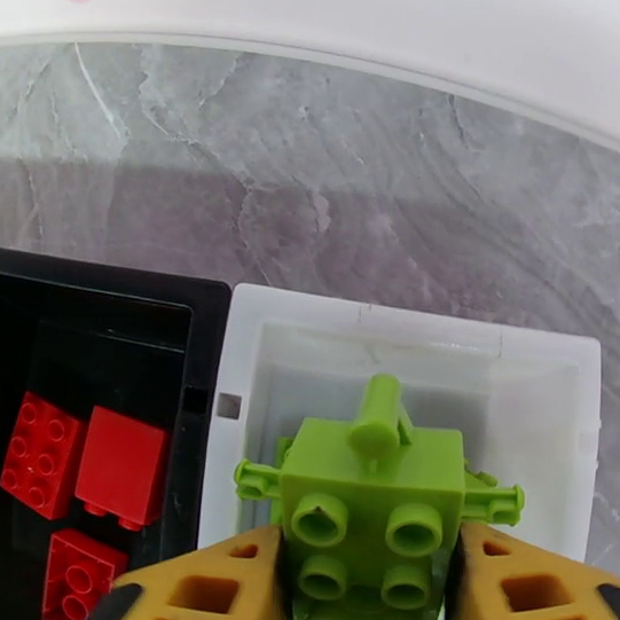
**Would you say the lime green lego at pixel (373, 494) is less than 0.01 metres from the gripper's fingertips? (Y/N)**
N.

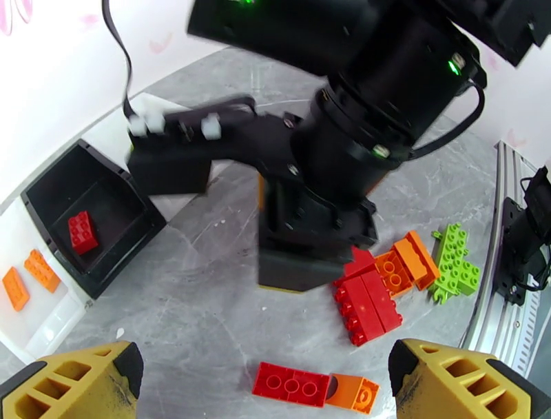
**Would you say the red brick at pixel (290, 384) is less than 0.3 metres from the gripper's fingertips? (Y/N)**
Y.

